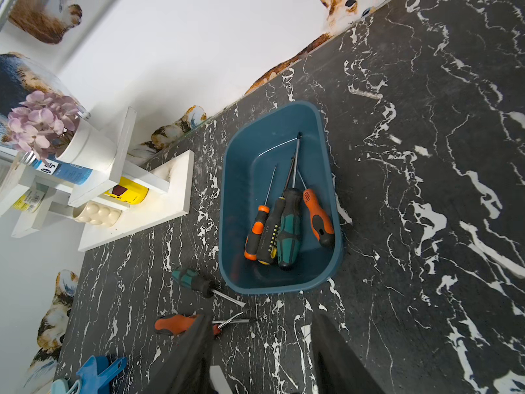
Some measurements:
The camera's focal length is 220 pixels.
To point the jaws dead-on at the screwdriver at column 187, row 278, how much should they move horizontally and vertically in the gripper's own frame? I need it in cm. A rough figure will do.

left 13; down 19

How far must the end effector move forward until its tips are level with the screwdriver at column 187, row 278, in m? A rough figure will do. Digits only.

0.22

